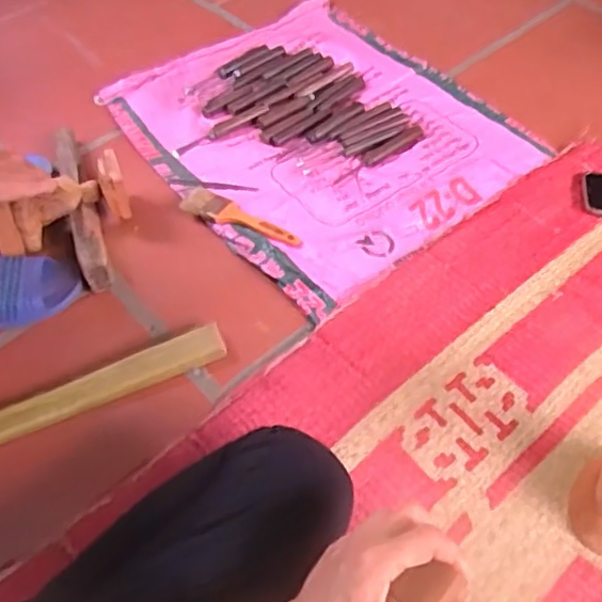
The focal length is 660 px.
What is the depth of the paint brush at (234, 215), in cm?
91.2
